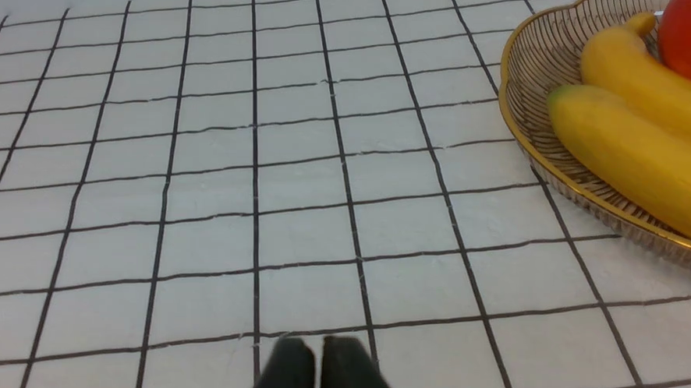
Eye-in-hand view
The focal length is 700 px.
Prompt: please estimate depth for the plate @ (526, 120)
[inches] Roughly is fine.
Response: 15

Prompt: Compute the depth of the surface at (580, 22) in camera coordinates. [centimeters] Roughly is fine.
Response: 41

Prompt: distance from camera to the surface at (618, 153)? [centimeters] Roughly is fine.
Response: 32

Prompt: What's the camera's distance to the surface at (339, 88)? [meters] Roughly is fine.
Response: 0.42

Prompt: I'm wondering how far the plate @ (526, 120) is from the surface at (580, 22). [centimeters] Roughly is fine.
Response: 9

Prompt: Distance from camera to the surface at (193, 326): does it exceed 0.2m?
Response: yes

